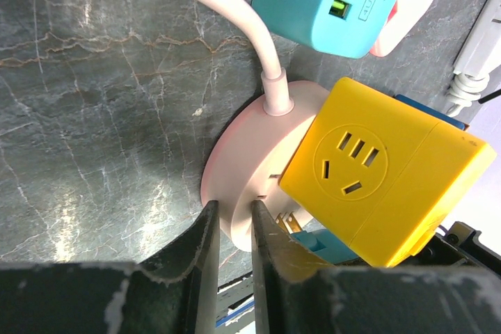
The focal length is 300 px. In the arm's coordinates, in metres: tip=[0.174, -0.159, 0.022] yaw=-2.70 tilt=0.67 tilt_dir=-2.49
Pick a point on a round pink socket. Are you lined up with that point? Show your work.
Round pink socket: pixel (245, 174)
Going straight down, the gripper lands at: (234, 205)
Offset right in the picture ≈ 0.004 m
Offset up in the picture ≈ 0.022 m
Picture right, in the arm's axes = (cos(yaw), sin(yaw)) = (cos(-2.70), sin(-2.70)) = (-0.904, -0.427)
Picture up, in the arm's axes = (-sin(yaw), cos(yaw)) = (0.427, -0.904)
Move = offset right × picture right + offset up × picture up = 0.004 × (-0.904, -0.427) + 0.022 × (0.427, -0.904) = (0.006, -0.022) m
Target = tip + move = (0.174, -0.159) + (0.006, -0.022) = (0.180, -0.181) m
Length of the move = √(0.006² + (-0.022)²) = 0.023 m
Lined up (within 0.02 m)? 0.023 ≥ 0.02, so no
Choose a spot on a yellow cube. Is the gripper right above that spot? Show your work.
Yellow cube: pixel (384, 174)
Going straight down, the gripper lands at: (234, 205)
Offset right in the picture ≈ 0.036 m
Offset up in the picture ≈ 0.036 m
Picture right, in the arm's axes = (cos(yaw), sin(yaw)) = (cos(-2.70), sin(-2.70)) = (-0.904, -0.427)
Picture up, in the arm's axes = (-sin(yaw), cos(yaw)) = (0.427, -0.904)
Move = offset right × picture right + offset up × picture up = 0.036 × (-0.904, -0.427) + 0.036 × (0.427, -0.904) = (-0.017, -0.048) m
Target = tip + move = (0.174, -0.159) + (-0.017, -0.048) = (0.157, -0.207) m
Length of the move = √((-0.017)² + (-0.048)²) = 0.051 m
Lined up (within 0.02 m)? 0.051 ≥ 0.02, so no
